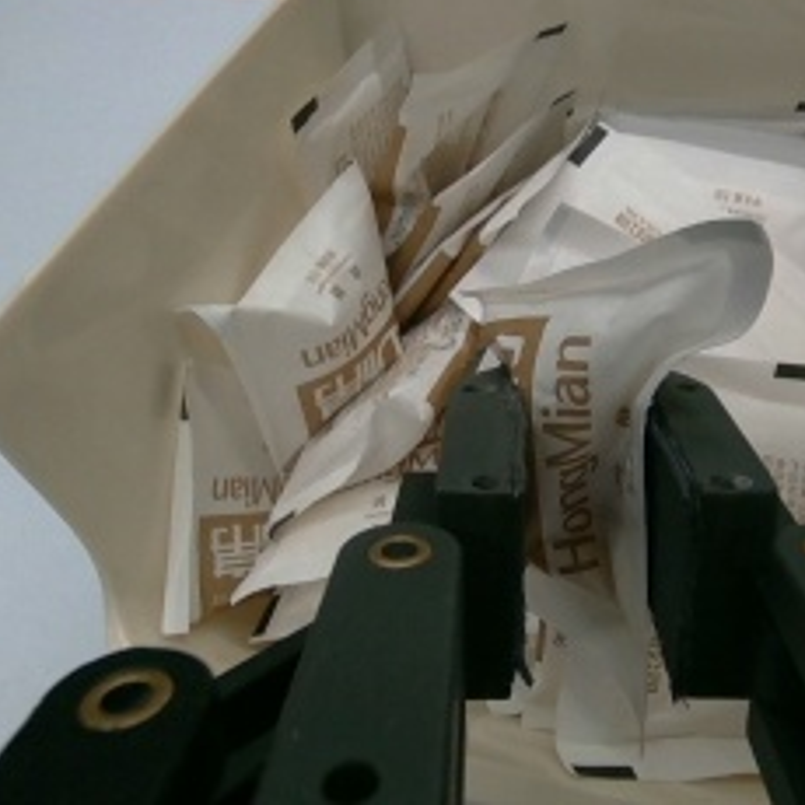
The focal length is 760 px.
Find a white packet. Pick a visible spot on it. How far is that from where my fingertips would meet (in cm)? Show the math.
Where the fingertips would meet: pixel (572, 443), depth ~ 11.2 cm
White packet: pixel (309, 341), depth ~ 15.1 cm
Forward = object depth - fingertip depth = 15.1 - 11.2 = 3.9 cm
Right of the fingertips ~ -4.9 cm
Down from the fingertips ~ -1.7 cm
Total distance = sqrt(forward**2 + right**2 + down**2) = sqrt(3.9**2 + (-4.9)**2 + (-1.7)**2) = 6.5 cm
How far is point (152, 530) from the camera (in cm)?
13.5
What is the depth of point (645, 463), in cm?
9.5
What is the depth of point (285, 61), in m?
0.157
